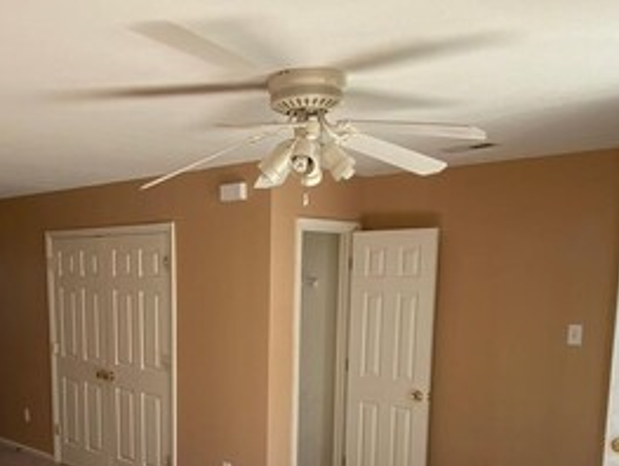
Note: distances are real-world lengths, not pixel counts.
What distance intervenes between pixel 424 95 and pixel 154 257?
8.42 feet

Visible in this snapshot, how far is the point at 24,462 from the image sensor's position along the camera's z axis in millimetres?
5330

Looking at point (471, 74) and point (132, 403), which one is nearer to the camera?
point (471, 74)

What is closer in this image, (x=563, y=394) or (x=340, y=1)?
(x=340, y=1)

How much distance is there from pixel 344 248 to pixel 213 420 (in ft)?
4.76

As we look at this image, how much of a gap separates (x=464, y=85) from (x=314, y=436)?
317 cm

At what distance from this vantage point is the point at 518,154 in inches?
163

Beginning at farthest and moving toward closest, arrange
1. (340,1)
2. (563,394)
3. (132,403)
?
(132,403) > (563,394) > (340,1)

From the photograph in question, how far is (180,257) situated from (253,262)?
0.67 m

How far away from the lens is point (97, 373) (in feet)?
16.7

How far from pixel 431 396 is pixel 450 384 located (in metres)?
0.15

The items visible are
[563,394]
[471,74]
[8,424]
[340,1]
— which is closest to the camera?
[340,1]

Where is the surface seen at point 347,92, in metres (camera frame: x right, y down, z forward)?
(0.11, -0.47, 2.65)

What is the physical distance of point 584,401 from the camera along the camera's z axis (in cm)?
390

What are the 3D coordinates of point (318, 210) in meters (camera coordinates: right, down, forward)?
(0.03, -0.10, 4.46)

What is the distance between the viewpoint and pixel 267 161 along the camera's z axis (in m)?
2.36

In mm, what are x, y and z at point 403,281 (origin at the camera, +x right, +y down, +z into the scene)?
(577, 342, 4522)

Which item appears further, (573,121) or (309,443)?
(309,443)

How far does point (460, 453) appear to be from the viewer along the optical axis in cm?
430

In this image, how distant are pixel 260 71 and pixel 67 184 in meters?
3.24

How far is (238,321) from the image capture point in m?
4.22

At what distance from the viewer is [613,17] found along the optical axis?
2.01 metres

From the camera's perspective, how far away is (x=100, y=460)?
5.04 m
